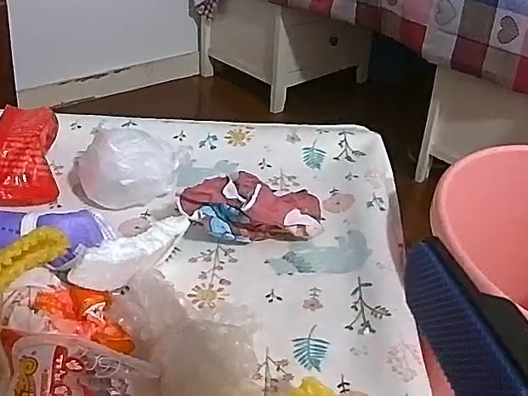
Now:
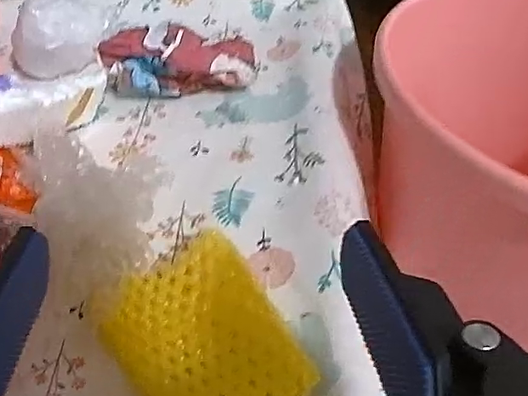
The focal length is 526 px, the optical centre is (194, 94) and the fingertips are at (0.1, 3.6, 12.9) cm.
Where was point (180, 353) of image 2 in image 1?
out of view
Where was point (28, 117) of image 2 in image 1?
[133, 266]
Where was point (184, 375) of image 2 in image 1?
out of view
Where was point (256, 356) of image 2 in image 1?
out of view
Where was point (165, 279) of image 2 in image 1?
out of view
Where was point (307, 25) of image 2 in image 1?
[358, 178]
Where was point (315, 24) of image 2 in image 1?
[366, 178]
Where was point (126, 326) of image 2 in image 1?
out of view
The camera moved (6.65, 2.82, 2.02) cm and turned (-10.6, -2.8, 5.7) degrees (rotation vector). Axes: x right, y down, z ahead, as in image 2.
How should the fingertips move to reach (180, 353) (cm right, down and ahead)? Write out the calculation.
Match in image 1: out of view, so can't triangulate
Estimated depth ≈ 16.0 cm
Right of the camera ≈ -0.5 cm
Down from the camera ≈ 8.6 cm
From the fingertips = (right, down, depth) - fingertips = (-0.5, 8.6, 16.0) - (0.1, 3.6, 12.9) = (-0.6, 5.0, 3.1) cm
Between the fingers? no
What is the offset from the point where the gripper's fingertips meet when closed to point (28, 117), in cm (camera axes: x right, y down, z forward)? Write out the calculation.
Match in image 1: (133, 266)
Lens distortion: small
Without the rotation = (133, 266) rotated by (10.6, 2.8, -5.7) degrees = (173, 167)
Shift in x = 173 - 28 = 145 px
Pixels from centre = 173 - 194 = -21 px
Depth = (focal length * move right - pixels from centre * move ahead) / shift = (526 * 6.65 - (-21) * 2.02) / 145 = (3497.9 - (-42.42)) / 145 = 3540.32 / 145 = 24.4 cm
Right of the camera ≈ -8.0 cm
Down from the camera ≈ 1.1 cm
From the fingertips = (right, down, depth) - fingertips = (-8.0, 1.1, 24.4) - (0.1, 3.6, 12.9) = (-8.1, -2.5, 11.5) cm
Between the fingers? no
